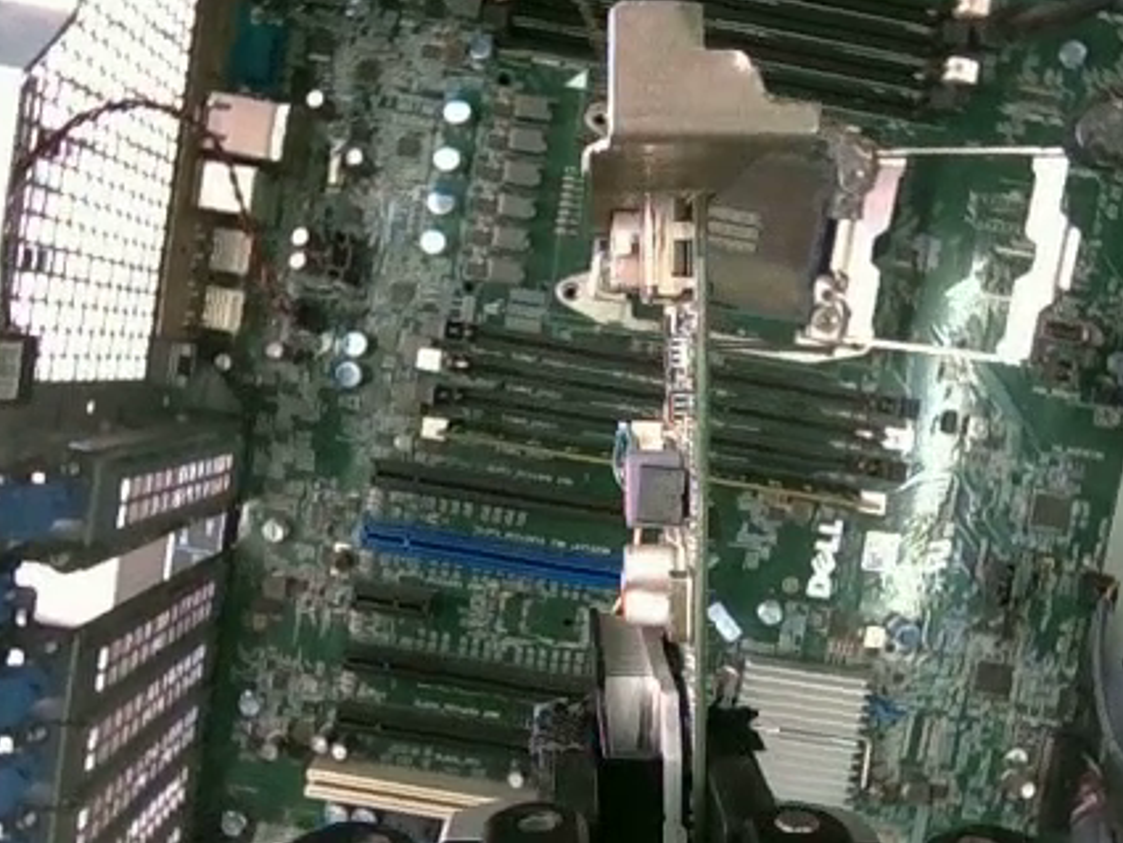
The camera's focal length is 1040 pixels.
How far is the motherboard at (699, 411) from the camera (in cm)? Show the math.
True size ≈ 29.4 cm
Edge pixels: (216, 352), (1121, 463)
Size in pixels = √((1121 - 216)² + (463 - 352)²) = 912 px
Depth = focal length × true size / size in pixels = 1040 × 29.4 / 912 = 33.5 cm
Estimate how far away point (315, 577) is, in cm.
33.7
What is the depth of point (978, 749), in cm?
34.4
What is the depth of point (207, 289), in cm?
31.5
